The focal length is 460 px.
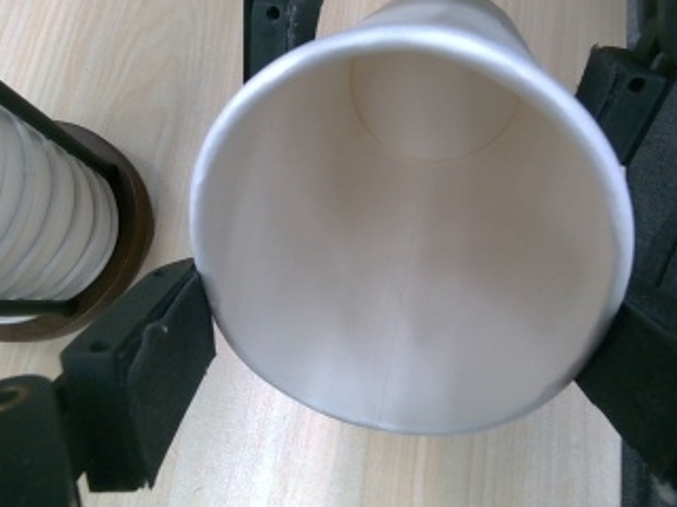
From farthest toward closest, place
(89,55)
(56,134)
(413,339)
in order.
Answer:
(89,55) > (56,134) > (413,339)

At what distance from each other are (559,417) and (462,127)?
13.9 centimetres

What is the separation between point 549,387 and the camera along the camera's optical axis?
8.1 centimetres

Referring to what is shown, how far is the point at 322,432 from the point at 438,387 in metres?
0.123

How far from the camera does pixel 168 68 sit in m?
0.246

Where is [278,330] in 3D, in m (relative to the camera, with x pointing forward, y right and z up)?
(0.096, -0.013, -0.016)

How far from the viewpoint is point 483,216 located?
0.118 meters

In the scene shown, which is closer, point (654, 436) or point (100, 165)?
point (654, 436)

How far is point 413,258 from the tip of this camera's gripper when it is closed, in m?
0.015

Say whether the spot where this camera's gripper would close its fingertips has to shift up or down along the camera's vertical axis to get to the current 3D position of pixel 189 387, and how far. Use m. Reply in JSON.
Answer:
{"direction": "down", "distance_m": 0.018}

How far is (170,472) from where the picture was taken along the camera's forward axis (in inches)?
7.97

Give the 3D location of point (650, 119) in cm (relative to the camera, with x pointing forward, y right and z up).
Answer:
(10.1, 6.9, 3.0)

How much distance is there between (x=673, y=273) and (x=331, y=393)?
30.3 centimetres

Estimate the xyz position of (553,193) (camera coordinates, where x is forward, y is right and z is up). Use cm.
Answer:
(8.9, 4.2, 1.2)

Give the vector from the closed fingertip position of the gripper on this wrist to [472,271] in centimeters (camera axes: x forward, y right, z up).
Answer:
(-0.4, 2.2, 0.3)

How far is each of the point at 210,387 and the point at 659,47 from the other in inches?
7.84

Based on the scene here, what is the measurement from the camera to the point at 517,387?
0.279 ft

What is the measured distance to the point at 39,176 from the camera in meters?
0.165

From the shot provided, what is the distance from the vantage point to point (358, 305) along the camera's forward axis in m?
0.109

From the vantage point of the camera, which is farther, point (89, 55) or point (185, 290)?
point (89, 55)

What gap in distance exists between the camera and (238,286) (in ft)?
0.300

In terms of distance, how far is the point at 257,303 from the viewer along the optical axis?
0.310ft

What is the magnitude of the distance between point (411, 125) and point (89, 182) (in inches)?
5.60

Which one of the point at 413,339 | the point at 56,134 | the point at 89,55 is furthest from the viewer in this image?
the point at 89,55

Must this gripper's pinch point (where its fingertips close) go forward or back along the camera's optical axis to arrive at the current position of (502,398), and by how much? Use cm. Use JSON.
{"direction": "back", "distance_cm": 2.7}

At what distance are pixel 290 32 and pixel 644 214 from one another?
11.97 inches

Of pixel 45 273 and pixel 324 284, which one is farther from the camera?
pixel 45 273
